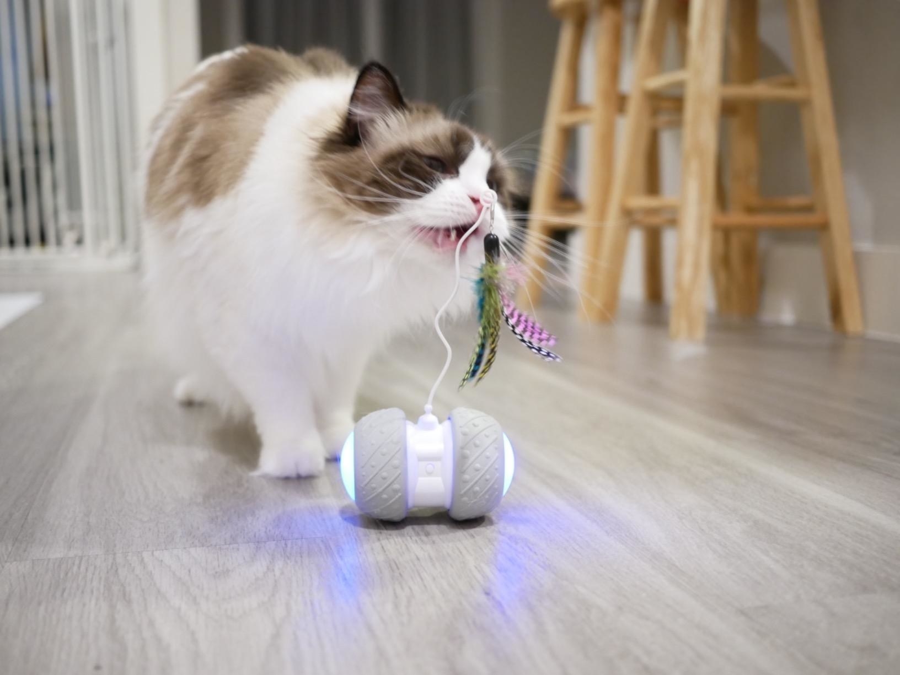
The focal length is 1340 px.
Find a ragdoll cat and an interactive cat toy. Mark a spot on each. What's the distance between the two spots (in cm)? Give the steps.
Ragdoll cat: pixel (303, 233), depth ≈ 88.0 cm
Interactive cat toy: pixel (459, 441), depth ≈ 78.8 cm
Offset in the image plane ≈ 16.4 cm
Depth offset = 88.0 − 78.8 = 9.2 cm
Total distance = √(offset in the image plane² + depth offset²) = √(16.4² + 9.2²) = 18.8 cm
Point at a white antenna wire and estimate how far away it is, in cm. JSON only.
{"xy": [486, 209], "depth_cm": 83.2}
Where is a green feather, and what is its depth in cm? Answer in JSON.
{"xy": [486, 322], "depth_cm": 81.7}
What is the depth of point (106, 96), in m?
2.700
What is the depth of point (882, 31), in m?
1.496
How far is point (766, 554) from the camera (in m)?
0.764
